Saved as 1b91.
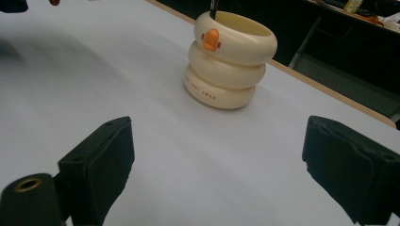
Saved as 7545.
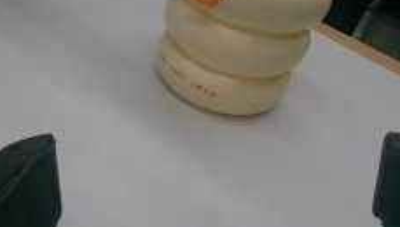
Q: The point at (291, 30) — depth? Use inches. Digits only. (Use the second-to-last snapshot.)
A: 60.3
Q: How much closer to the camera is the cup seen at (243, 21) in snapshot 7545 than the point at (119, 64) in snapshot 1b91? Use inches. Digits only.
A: 2.9
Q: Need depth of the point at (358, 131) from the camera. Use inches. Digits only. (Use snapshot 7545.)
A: 12.0
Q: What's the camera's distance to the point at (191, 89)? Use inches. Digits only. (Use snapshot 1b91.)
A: 10.5
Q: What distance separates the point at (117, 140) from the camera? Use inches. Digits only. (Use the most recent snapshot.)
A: 8.8
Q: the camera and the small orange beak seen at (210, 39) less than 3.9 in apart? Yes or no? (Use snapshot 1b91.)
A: no
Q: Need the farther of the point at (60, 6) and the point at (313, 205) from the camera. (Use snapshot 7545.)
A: point at (60, 6)
